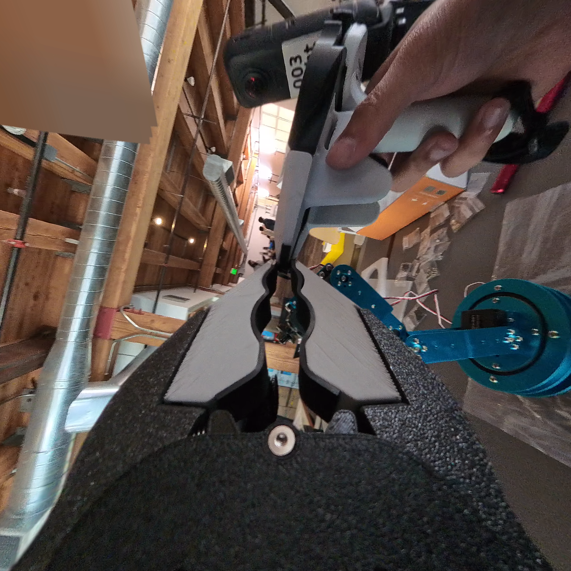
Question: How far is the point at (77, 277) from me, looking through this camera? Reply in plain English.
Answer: It's roughly 82.6 inches from the lens.

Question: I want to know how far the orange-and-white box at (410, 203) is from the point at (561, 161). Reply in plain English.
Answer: 9.0 inches

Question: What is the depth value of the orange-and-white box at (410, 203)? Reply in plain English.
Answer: 20.4 inches.

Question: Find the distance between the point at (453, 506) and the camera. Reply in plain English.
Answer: Roughly 1.7 inches.

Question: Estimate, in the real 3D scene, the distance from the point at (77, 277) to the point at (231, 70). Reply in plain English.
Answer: Approximately 103.3 inches.

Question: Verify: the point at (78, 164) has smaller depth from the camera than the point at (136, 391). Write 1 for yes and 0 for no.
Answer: 0

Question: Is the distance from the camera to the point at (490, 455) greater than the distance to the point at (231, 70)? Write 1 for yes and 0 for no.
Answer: 1

